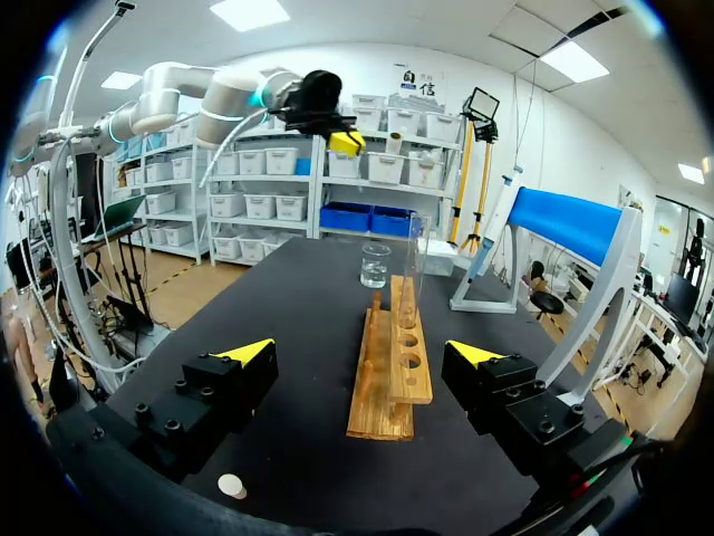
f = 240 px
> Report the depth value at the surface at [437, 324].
It's 40.4 cm away.
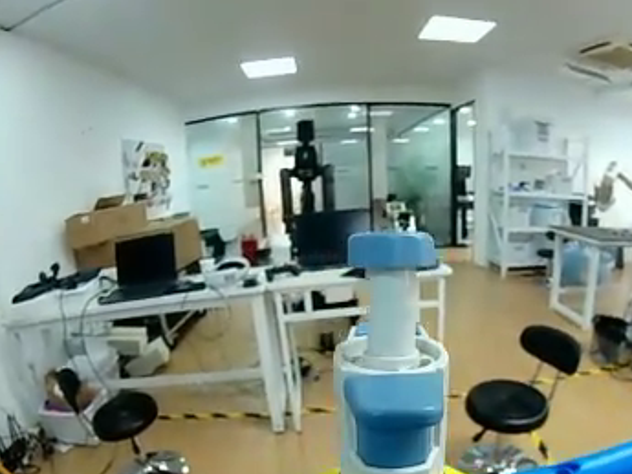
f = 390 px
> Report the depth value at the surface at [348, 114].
It's 554.5 cm away.
